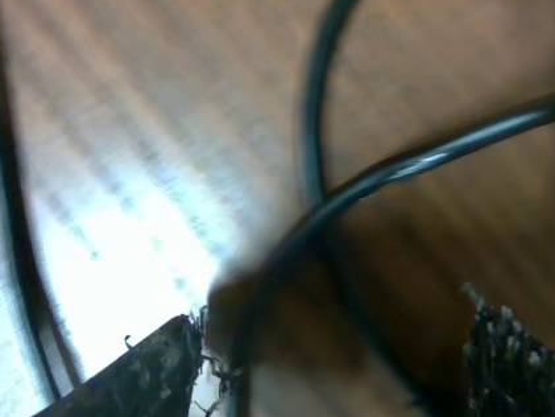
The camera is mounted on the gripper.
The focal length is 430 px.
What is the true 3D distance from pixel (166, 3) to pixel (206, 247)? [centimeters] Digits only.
5.6
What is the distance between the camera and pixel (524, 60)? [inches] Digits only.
3.4
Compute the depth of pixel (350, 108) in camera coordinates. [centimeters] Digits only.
9.4
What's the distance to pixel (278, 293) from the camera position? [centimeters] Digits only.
10.3
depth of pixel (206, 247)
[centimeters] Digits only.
10.4
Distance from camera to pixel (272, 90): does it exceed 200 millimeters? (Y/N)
N.
